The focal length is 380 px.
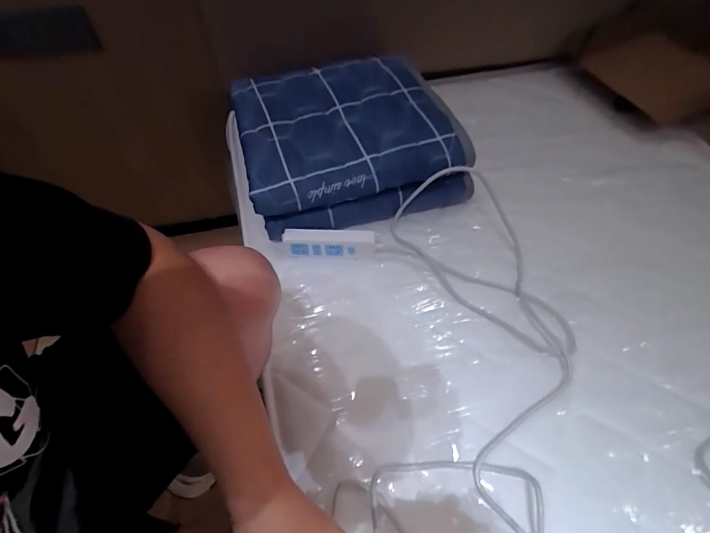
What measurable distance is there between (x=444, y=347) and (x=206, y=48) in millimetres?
797

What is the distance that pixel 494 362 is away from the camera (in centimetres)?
60.0

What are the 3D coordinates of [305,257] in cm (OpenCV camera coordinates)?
(-9.3, -1.8, 71.6)

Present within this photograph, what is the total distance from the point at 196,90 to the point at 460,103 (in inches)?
27.09

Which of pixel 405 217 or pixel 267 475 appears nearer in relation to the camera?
pixel 267 475

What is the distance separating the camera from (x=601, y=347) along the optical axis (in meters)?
0.610

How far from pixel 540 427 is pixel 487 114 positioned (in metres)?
0.744

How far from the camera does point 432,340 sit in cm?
62.4

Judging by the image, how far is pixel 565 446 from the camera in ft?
1.739

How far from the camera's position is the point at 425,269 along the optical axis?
702 mm

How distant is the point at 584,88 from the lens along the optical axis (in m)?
0.963

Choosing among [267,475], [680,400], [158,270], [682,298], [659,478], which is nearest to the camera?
[267,475]

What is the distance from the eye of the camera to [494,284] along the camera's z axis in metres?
0.685

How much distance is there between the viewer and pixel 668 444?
0.524m

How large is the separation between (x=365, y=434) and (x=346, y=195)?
400 millimetres

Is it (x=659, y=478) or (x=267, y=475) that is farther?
(x=659, y=478)

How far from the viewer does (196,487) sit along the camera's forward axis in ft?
2.120

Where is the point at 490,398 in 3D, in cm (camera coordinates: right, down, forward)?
(20.4, 19.8, 57.1)

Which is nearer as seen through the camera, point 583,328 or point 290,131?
point 583,328

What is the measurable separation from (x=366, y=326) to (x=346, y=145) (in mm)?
328

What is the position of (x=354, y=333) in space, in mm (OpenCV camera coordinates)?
(-2, 112, 634)

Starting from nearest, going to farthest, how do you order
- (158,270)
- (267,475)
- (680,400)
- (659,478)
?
1. (267,475)
2. (158,270)
3. (659,478)
4. (680,400)

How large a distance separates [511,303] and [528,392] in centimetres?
15.6
